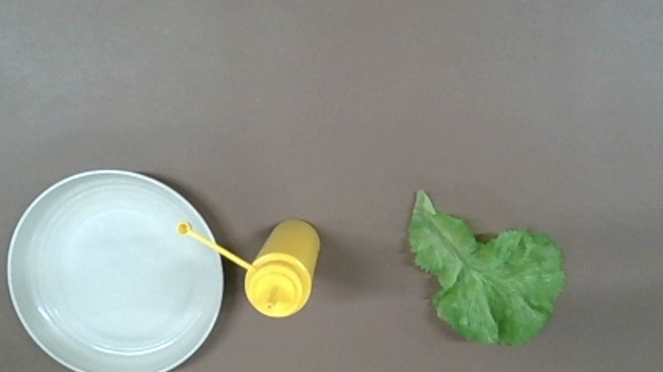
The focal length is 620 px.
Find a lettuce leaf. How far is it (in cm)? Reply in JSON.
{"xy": [493, 277], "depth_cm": 56.3}
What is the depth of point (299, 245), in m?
0.488
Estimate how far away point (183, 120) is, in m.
0.561
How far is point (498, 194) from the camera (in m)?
0.567
